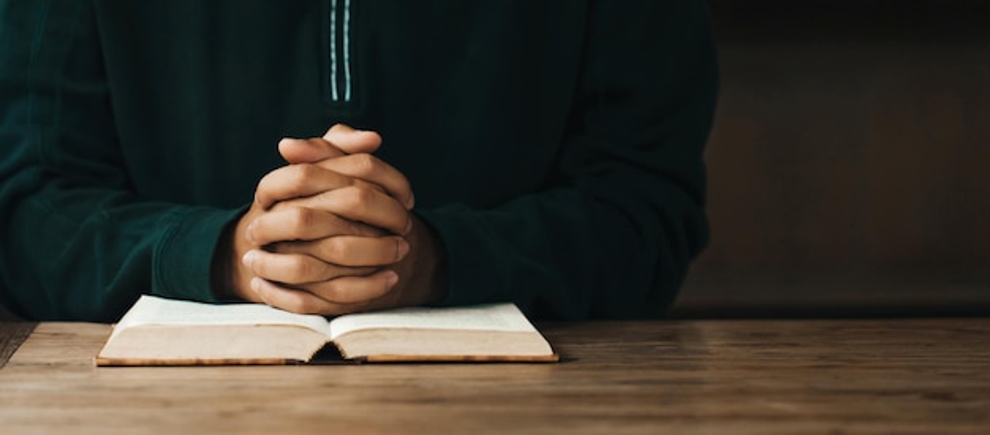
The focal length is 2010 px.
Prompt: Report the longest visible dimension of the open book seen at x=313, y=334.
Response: ~27.5 centimetres.

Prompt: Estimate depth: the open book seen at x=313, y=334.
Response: ~126.6 centimetres.

